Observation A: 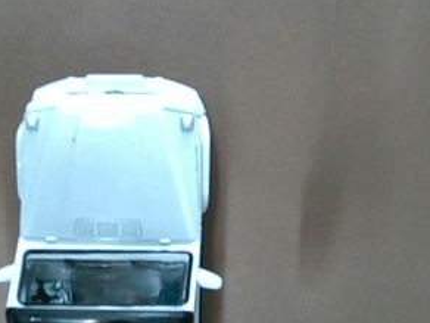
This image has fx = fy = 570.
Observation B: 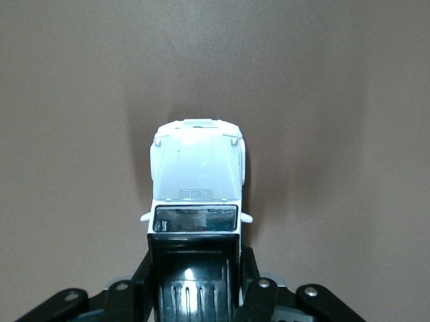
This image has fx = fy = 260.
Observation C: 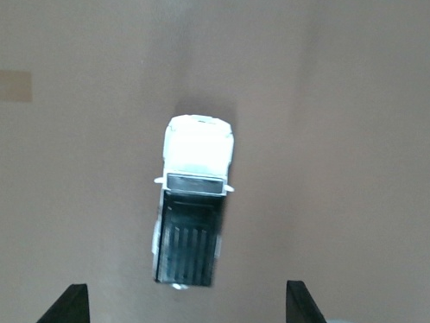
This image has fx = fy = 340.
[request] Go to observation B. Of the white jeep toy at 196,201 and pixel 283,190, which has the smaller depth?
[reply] The nearer one is the white jeep toy at 196,201.
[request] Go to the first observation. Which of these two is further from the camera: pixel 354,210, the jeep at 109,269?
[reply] Pixel 354,210, by depth.
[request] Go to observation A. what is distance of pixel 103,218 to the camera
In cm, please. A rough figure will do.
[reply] Roughly 14cm from the viewpoint.
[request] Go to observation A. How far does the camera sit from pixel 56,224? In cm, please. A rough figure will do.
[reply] 14cm from the camera.
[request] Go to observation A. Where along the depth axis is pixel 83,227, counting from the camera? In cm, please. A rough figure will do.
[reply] 14cm.
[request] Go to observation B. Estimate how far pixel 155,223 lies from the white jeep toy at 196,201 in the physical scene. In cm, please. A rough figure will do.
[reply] About 2cm.
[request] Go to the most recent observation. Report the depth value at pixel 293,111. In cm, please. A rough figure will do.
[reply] Maybe 27cm.
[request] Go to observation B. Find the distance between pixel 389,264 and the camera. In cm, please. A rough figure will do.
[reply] Close to 17cm.
